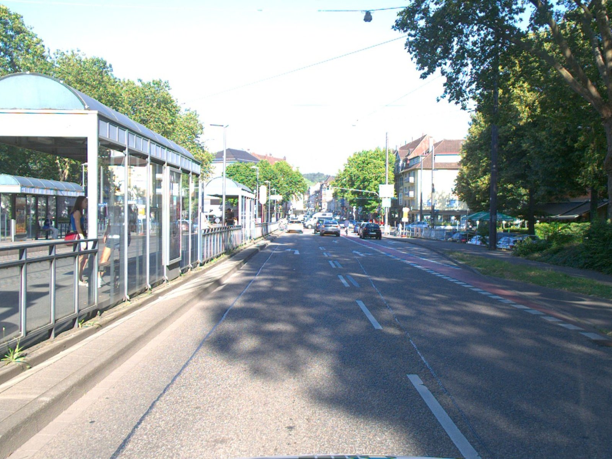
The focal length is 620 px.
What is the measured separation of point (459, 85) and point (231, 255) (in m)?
11.7

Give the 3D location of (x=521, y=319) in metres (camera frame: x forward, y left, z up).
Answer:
(9.99, -3.50, -1.40)

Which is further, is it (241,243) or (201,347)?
(241,243)

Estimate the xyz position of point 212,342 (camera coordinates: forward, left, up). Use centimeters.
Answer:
(775, 117, -135)

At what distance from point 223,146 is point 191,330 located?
14.4 metres

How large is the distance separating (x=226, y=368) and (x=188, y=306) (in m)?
3.98

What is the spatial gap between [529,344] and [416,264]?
14.5 m

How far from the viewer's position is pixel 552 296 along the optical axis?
13.2 m

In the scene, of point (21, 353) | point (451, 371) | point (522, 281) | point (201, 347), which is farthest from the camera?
point (522, 281)

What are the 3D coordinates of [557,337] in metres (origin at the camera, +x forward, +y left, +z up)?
(8.44, -3.46, -1.42)

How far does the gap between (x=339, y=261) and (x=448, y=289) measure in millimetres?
8629

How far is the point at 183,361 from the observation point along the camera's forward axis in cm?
676

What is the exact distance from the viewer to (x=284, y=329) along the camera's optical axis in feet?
28.7

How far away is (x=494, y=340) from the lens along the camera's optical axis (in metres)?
8.13

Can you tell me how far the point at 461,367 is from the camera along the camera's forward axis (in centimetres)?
660

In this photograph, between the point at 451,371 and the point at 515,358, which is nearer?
the point at 451,371

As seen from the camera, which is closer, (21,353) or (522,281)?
(21,353)

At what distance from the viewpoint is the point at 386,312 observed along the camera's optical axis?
1049 cm

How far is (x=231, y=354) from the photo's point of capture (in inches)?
280

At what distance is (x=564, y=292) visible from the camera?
45.2 ft

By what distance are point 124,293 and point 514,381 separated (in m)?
5.83

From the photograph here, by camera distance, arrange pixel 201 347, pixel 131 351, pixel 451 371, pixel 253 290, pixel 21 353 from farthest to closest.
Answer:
pixel 253 290, pixel 201 347, pixel 131 351, pixel 451 371, pixel 21 353

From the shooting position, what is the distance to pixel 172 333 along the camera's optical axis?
831cm
